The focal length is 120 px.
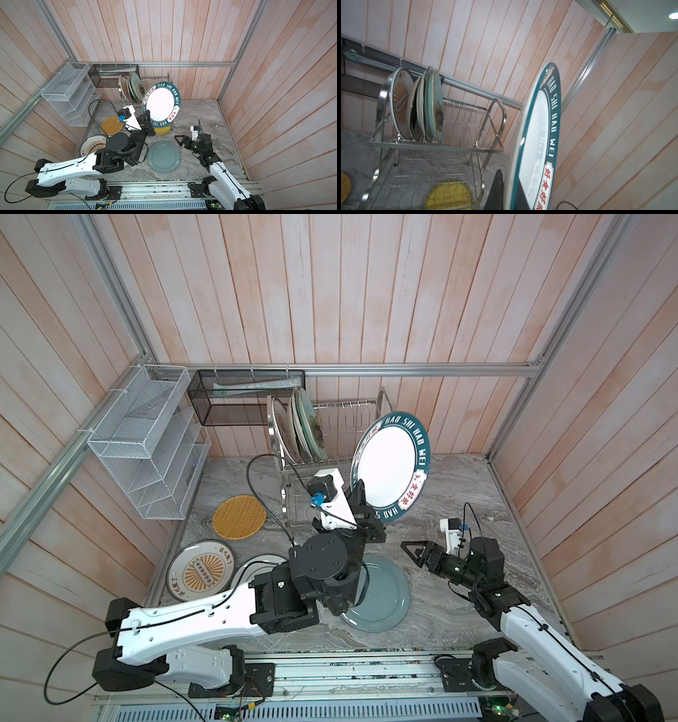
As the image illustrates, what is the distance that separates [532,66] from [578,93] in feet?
1.18

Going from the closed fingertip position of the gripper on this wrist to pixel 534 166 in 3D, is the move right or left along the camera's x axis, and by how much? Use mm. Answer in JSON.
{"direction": "right", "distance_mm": 42}

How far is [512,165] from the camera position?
67 mm

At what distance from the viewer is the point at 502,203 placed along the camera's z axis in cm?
6.6

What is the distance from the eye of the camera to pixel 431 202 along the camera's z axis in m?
0.44

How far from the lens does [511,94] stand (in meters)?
0.72

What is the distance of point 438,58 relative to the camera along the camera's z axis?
0.55m

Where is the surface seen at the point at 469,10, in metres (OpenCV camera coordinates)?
(-0.158, -0.395, 0.506)

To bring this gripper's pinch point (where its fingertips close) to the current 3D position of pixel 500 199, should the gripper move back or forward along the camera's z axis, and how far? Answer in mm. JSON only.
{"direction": "back", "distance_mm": 30}

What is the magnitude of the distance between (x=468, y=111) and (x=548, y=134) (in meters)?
0.57

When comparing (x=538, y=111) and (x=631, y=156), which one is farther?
(x=631, y=156)

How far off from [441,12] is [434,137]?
1.598ft

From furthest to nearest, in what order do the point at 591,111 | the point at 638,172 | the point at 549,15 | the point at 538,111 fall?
1. the point at 591,111
2. the point at 549,15
3. the point at 638,172
4. the point at 538,111

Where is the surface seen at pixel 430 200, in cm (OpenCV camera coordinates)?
(-28.3, 32.1, 44.0)

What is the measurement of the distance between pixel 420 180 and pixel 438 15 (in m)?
0.65

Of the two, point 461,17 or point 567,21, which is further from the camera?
point 567,21

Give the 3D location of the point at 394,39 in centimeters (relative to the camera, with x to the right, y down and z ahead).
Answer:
(-45.4, -26.2, 48.0)

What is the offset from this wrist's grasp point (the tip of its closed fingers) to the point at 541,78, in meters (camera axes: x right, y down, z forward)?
(0.032, -0.075, 0.009)

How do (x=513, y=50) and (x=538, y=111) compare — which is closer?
(x=538, y=111)

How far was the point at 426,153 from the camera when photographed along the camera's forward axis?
61.0 cm

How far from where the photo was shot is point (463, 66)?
59.2 cm

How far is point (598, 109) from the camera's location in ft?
2.12

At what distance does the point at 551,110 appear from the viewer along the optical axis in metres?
0.19

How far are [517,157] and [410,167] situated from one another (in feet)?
2.17

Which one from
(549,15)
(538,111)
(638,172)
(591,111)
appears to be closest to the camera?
(538,111)

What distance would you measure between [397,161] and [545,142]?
64.8 cm

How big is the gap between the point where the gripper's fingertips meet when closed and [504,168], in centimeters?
73.1
